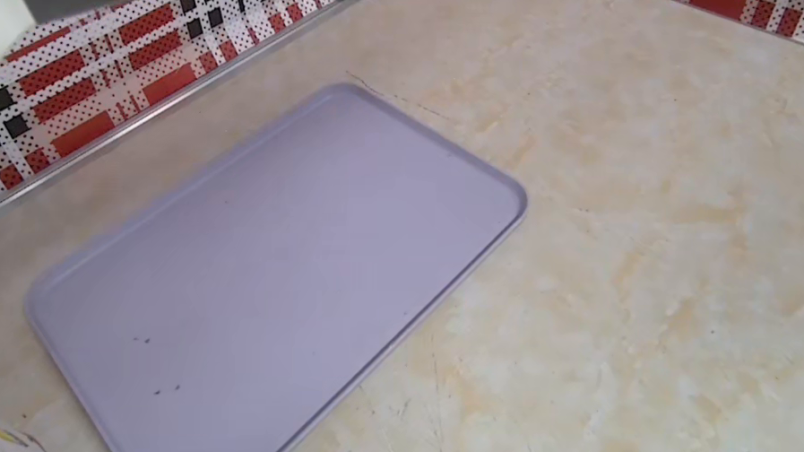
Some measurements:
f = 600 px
[request] Looking at this picture, how long is the lavender tray at x=221, y=315 (cm)? Leave out the unit.
[reply] 38.5
